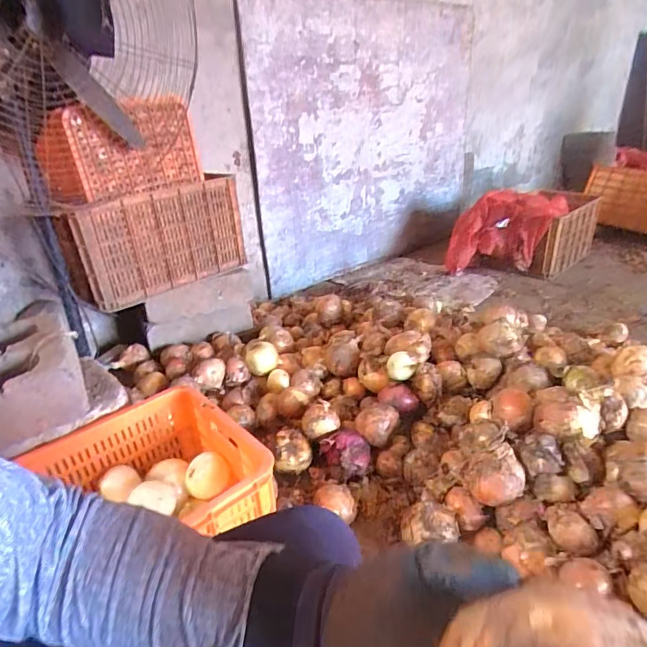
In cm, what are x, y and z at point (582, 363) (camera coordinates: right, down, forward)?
(68.0, 10.5, 117.7)

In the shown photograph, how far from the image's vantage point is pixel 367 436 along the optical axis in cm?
111.6

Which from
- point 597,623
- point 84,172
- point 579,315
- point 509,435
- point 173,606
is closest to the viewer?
point 597,623

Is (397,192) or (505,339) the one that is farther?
(397,192)

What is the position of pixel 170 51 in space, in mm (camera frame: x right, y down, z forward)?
(-385, -683, 1124)

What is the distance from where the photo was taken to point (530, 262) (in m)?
2.167

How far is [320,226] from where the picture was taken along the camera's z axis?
2126 mm

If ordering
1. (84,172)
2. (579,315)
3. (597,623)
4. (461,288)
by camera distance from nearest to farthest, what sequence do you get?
(597,623) → (84,172) → (579,315) → (461,288)

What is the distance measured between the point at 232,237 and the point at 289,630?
132.8 cm

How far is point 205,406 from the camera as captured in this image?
93.2 cm

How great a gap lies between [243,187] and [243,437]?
4.064 feet

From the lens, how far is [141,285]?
1310 mm

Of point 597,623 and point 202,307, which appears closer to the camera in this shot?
point 597,623

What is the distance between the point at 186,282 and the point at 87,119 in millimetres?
518

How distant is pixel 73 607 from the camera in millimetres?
311

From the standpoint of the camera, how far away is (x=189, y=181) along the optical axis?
1.337 meters

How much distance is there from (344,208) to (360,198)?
0.102 m

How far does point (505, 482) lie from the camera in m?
0.919

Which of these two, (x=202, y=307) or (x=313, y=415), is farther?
(x=202, y=307)

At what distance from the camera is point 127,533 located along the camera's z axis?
1.104ft

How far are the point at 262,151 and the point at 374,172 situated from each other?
66.8cm

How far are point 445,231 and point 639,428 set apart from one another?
1.977m

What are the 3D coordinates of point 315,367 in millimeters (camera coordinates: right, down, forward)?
(-25, 135, 1381)
